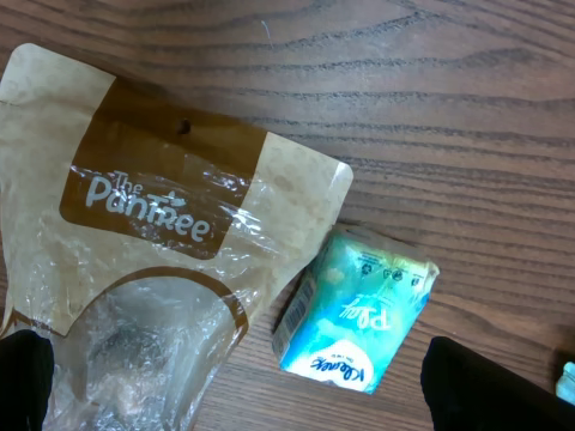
(1) Along the line the hand is pointing, how far ahead of the fingertips does the teal tissue pack at 358,317 lie? Use mm. No need to be exact. Digits only.
Solution: 69
(2) To grab the teal tissue pack at 358,317, do I steer left or right?
Solution: right
(3) How far is the brown snack pouch at 149,240 from me, looking through this camera? Use mm. No need to be exact. Digits only.
Solution: 171
(4) Which way to the brown snack pouch at 149,240 from the tool tip, left or right?
Solution: left
